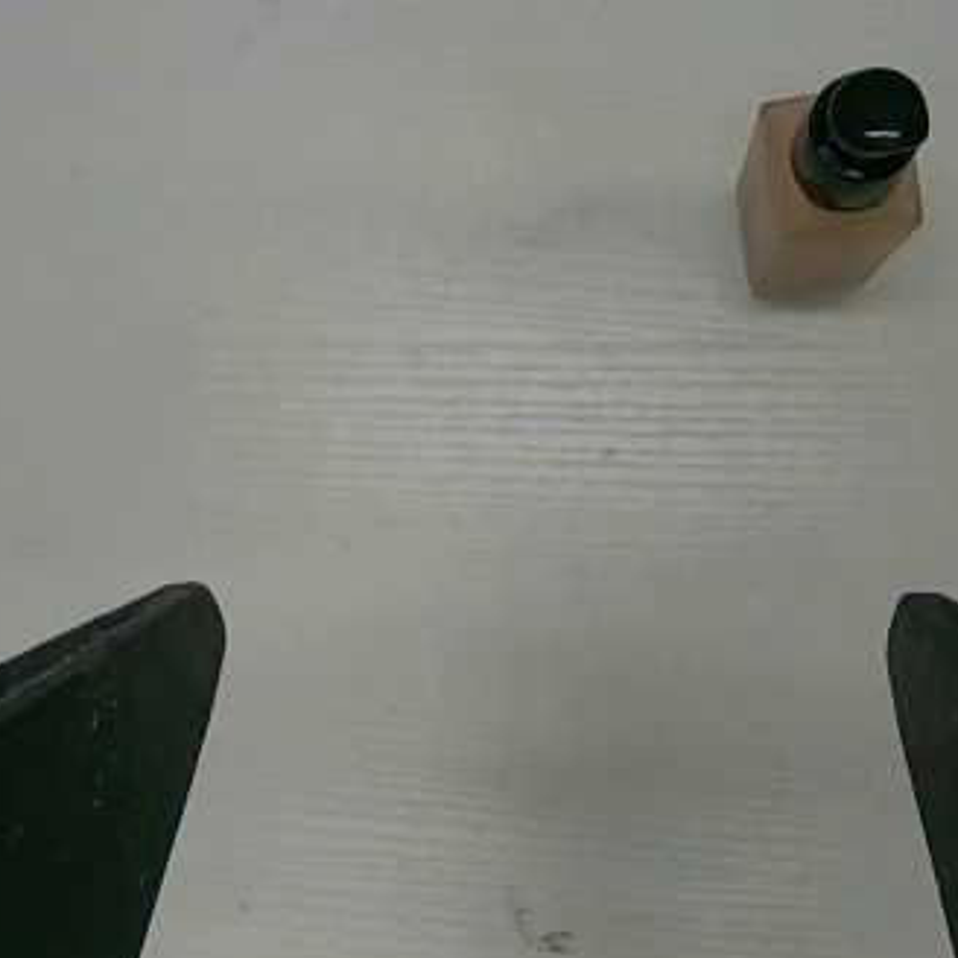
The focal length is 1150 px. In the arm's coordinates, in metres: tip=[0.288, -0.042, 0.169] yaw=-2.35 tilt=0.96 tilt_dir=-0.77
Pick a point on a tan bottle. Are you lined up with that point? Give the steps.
Tan bottle: pixel (828, 202)
Going straight down, the gripper lands at: (581, 592)
Gap right in the image ~ 0.051 m
Gap up in the image ~ 0.080 m
Image right, in the arm's axes = (cos(yaw), sin(yaw)) = (cos(-2.35), sin(-2.35)) = (-0.703, -0.711)
Image up, in the arm's axes = (-sin(yaw), cos(yaw)) = (0.711, -0.703)
Move = gap right * image right + gap up * image up = 0.051 * (-0.703, -0.711) + 0.080 * (0.711, -0.703) = (0.021, -0.093) m
New position = tip + move = (0.288, -0.042) + (0.021, -0.093) = (0.309, -0.135) m
Distance to move = sqrt(0.021**2 + (-0.093)**2) = 0.095 m
Lined up (within 0.02 m)? 0.095 >= 0.02, so no
